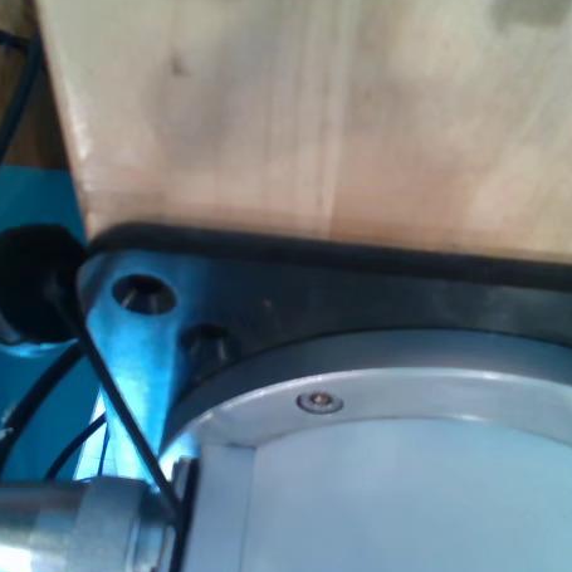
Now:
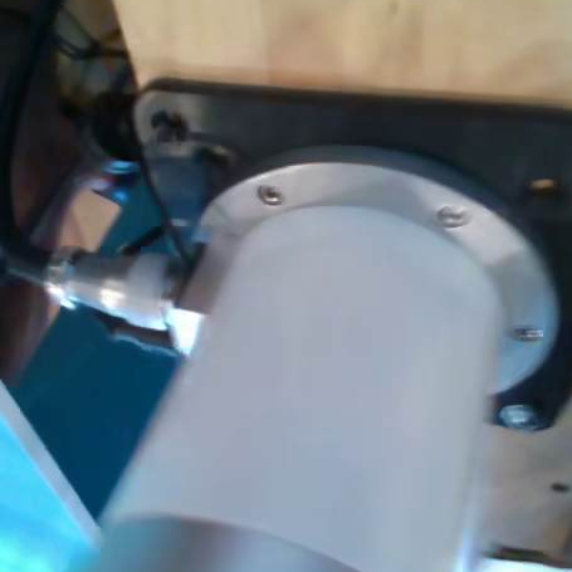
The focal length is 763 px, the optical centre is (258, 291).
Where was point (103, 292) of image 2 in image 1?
[23, 554]
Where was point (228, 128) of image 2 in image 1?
[246, 301]
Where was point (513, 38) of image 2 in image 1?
out of view
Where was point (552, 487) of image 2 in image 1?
out of view
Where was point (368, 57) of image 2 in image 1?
[515, 208]
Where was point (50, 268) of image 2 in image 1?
out of view
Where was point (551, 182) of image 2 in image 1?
out of view
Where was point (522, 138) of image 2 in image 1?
out of view
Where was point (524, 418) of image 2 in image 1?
out of view
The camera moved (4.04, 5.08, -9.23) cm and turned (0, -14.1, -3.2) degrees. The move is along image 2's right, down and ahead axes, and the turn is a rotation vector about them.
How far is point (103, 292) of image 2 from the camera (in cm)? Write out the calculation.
Same point in image 1: (23, 554)
Lens distortion: small
Without the rotation = (23, 554) rotated by (0, 14.1, 3.2) degrees = (204, 534)
Disparity in y = 534 - 292 = 242 px
Pixels from centre = 534 - 291 = 243 px
Depth = (focal length · move down - pixels from centre · move ahead) / disparity = (763 · 5.08 - 243 · (-9.23)) / 242 = (3876.04 - (-2242.89)) / 242 = 6118.93 / 242 = 25.3 cm
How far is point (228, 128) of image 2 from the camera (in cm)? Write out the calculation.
Same point in image 1: (246, 301)
Lens distortion: small
Without the rotation = (246, 301) rotated by (0, 14.1, 3.2) degrees = (436, 306)
Disparity in x = 436 - 228 = 208 px
Pixels from centre = 436 - 258 = 178 px
Depth = (focal length · move right - pixels from centre · move ahead) / disparity = (763 · 4.04 - 178 · (-9.23)) / 208 = (3082.52 - (-1642.94)) / 208 = 4725.46 / 208 = 22.7 cm
